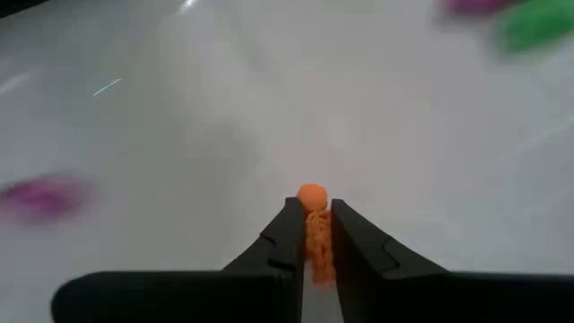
camera-to-surface at (546, 196) distance - 0.117 m
the surface at (518, 144) observed depth - 0.126 m
the orange trinket at (313, 225) depth value - 0.100 m
real distance the surface at (15, 257) to the surface at (409, 210) - 0.180 m
the surface at (519, 65) range from camera - 0.143 m
camera range to the surface at (15, 257) - 0.135 m
the surface at (324, 231) range from camera - 0.100 m
distance from camera to the surface at (17, 262) - 0.134 m
